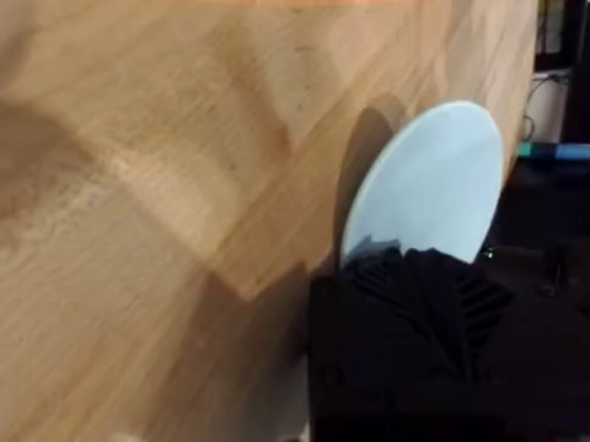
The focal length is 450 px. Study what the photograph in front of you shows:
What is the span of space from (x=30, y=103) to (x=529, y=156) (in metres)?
2.432

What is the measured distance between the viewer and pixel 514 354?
133 mm

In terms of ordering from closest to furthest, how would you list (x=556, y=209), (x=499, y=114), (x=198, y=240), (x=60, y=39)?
1. (x=60, y=39)
2. (x=198, y=240)
3. (x=499, y=114)
4. (x=556, y=209)

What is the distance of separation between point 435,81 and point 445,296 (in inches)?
6.68

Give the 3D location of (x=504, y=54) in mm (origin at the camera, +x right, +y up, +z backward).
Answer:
(233, 185, -497)

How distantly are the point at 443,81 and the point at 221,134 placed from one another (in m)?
0.221

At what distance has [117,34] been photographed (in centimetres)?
8.7

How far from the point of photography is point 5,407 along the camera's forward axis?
0.251ft

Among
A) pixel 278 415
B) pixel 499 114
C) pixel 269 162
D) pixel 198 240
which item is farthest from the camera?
pixel 499 114

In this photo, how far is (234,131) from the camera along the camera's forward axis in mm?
120

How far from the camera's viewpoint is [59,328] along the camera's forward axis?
0.084m

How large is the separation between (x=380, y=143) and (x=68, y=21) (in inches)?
6.09

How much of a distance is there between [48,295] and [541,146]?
2436 mm

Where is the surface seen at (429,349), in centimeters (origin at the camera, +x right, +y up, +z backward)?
(4.0, -3.8, -13.2)

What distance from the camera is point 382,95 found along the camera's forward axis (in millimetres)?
206

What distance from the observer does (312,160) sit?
0.516 ft

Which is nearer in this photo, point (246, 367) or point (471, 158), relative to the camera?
point (246, 367)

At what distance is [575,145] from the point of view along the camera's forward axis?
2.092 meters

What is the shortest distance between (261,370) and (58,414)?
70mm

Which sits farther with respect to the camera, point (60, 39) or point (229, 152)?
point (229, 152)

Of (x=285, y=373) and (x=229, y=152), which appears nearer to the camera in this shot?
(x=229, y=152)

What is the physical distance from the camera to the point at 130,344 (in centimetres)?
9.8

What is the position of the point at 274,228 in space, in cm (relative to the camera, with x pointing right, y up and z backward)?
(-0.6, -0.3, -14.2)
